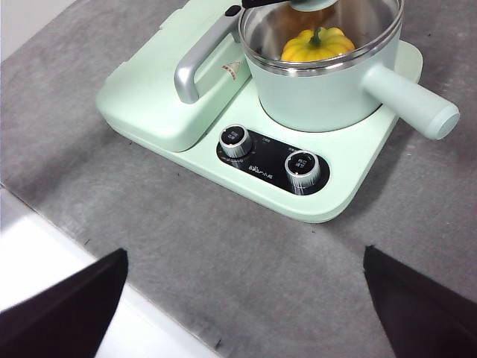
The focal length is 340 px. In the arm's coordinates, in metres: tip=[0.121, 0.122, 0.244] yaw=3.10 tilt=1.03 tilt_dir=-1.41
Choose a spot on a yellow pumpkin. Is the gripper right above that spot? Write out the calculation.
Yellow pumpkin: pixel (322, 44)
Spot straight below the gripper: (323, 356)
Error right in the image ≈ 0.050 m
Error up in the image ≈ 0.276 m
Image right, in the arm's axes = (cos(yaw), sin(yaw)) = (cos(3.10), sin(3.10)) = (-0.999, 0.042)
Image up, in the arm's axes = (-sin(yaw), cos(yaw)) = (-0.042, -0.999)
Move = error right · image right + error up · image up = 0.050 · (-0.999, 0.042) + 0.276 · (-0.042, -0.999) = (-0.062, -0.274) m
New position = tip + move = (0.121, 0.122) + (-0.062, -0.274) = (0.059, -0.152) m
Length of the move = √((-0.062)² + (-0.274)²) = 0.281 m
Lined up (within 0.02 m)? 0.281 ≥ 0.02, so no
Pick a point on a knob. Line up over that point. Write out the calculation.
Knob: pixel (235, 141)
Spot straight below the gripper: (323, 356)
Error right in the image ≈ -0.056 m
Error up in the image ≈ 0.196 m
Image right, in the arm's axes = (cos(yaw), sin(yaw)) = (cos(3.10), sin(3.10)) = (-0.999, 0.042)
Image up, in the arm's axes = (-sin(yaw), cos(yaw)) = (-0.042, -0.999)
Move = error right · image right + error up · image up = -0.056 · (-0.999, 0.042) + 0.196 · (-0.042, -0.999) = (0.048, -0.198) m
New position = tip + move = (0.121, 0.122) + (0.048, -0.198) = (0.169, -0.076) m
Length of the move = √(0.048² + (-0.198)²) = 0.204 m
Lined up before moving (within 0.02 m)? 0.204 ≥ 0.02, so no
